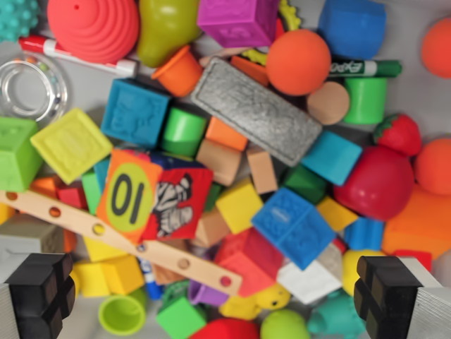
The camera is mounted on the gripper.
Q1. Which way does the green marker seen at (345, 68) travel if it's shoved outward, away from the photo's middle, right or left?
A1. right

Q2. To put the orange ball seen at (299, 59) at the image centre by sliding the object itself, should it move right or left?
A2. left

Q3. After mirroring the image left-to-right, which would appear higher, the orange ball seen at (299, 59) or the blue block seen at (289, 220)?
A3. the orange ball

